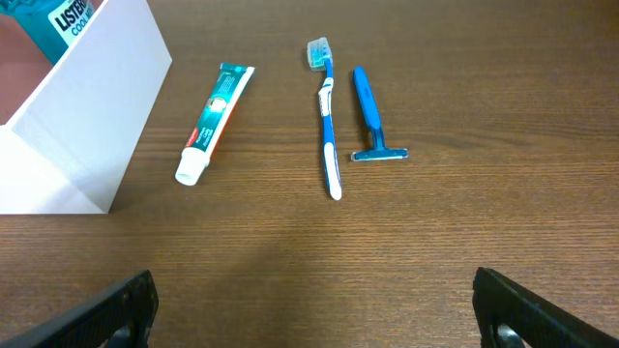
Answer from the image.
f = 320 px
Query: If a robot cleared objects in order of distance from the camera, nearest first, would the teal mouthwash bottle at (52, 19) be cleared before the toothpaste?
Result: yes
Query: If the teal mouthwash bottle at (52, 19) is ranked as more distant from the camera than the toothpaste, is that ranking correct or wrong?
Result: wrong
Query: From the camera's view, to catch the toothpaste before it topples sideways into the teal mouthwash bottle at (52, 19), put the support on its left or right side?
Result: left
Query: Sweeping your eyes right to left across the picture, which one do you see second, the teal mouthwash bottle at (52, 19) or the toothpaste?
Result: the teal mouthwash bottle
